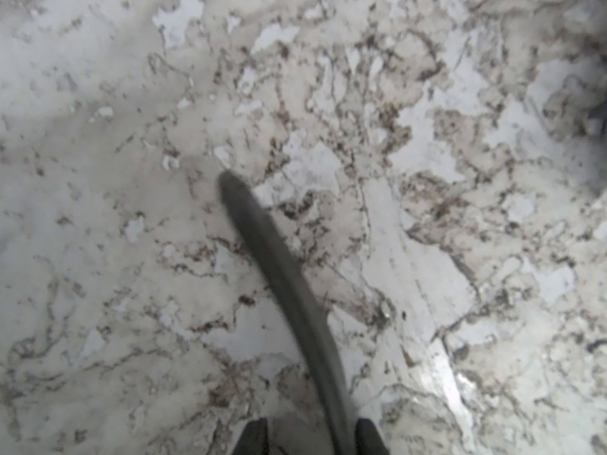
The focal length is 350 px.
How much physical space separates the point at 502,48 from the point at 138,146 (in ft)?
0.348

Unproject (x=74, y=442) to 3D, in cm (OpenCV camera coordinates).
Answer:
(-6.7, 5.9, 9.9)

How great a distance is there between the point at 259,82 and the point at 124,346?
8.1cm

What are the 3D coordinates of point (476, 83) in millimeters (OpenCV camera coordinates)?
(48, -37, 98)

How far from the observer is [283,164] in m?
0.099

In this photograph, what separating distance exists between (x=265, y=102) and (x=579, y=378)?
4.45 inches

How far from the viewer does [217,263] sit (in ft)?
0.325

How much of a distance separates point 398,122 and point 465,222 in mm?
32

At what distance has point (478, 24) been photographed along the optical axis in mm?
99

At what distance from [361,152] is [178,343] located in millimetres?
73

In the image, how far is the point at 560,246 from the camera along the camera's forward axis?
0.315ft

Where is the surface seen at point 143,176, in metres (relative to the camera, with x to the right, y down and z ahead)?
(-0.046, -0.014, 0.101)

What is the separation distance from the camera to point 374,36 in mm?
100

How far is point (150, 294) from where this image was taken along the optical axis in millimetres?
100

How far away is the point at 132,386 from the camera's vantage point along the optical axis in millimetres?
99

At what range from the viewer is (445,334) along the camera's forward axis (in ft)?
0.316

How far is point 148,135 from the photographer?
101 mm

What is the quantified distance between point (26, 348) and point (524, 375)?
0.468 feet
